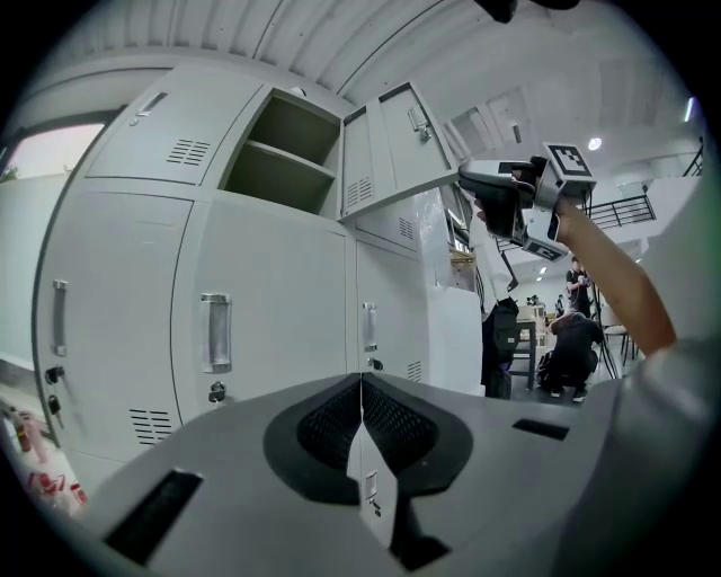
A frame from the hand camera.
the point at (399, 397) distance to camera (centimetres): 7.7
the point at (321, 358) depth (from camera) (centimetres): 29.5
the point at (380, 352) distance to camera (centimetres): 38.4
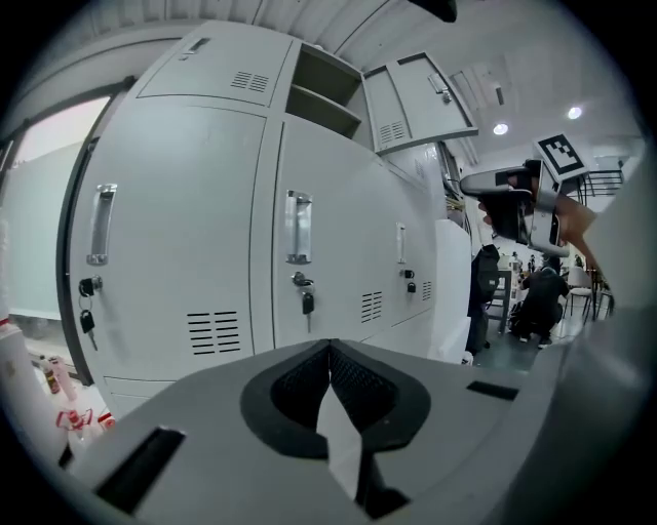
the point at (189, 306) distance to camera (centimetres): 15.6
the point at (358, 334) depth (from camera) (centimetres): 30.6
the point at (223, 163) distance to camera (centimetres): 17.3
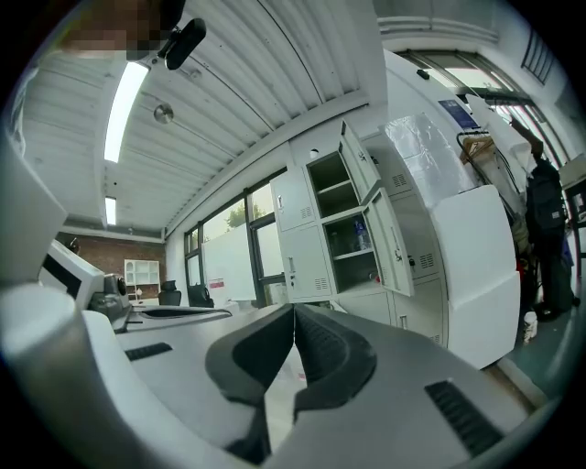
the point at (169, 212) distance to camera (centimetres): 266.6
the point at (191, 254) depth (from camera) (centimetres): 299.3
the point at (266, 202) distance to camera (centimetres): 209.6
